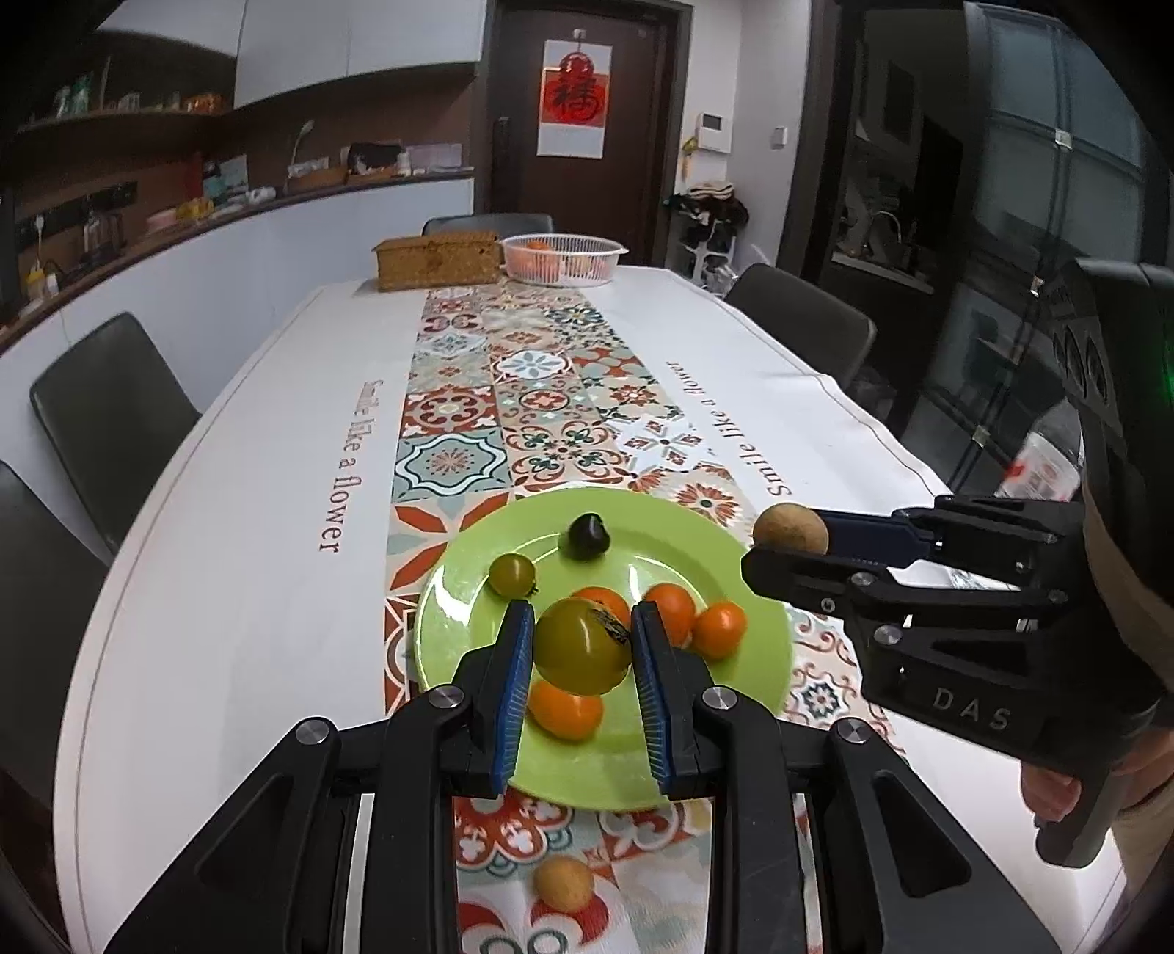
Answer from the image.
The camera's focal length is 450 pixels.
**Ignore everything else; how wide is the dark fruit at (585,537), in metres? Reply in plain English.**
Width-wise, the dark fruit at (585,537) comes in at 0.030 metres.

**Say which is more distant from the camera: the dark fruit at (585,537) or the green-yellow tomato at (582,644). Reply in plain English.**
Of the dark fruit at (585,537) and the green-yellow tomato at (582,644), the camera is farther from the dark fruit.

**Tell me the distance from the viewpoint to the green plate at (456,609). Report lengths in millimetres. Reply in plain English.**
Along the camera's viewing axis, the green plate at (456,609) is 247 millimetres out.

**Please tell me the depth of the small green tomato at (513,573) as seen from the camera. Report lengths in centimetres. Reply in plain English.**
The small green tomato at (513,573) appears at a camera distance of 25.8 centimetres.

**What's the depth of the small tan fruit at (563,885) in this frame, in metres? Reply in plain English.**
Measured from the camera, the small tan fruit at (563,885) is 0.135 metres away.

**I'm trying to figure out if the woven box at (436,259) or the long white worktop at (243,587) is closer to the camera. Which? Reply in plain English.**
Of the long white worktop at (243,587) and the woven box at (436,259), the one nearer the lens is the long white worktop.

